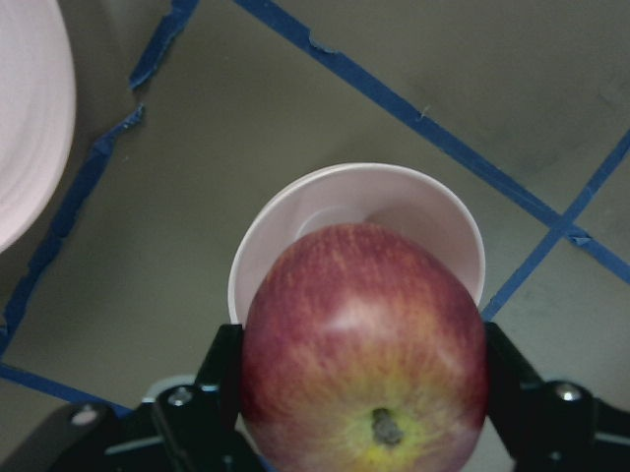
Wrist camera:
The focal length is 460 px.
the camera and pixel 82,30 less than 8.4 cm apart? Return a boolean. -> False
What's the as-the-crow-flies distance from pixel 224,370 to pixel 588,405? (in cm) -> About 8.6 cm.
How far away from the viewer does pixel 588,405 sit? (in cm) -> I'd say 9.9 cm.
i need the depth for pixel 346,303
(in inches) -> Close to 4.5 in.
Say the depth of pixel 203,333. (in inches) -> 10.5 in from the camera.
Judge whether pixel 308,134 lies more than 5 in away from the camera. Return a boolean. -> True
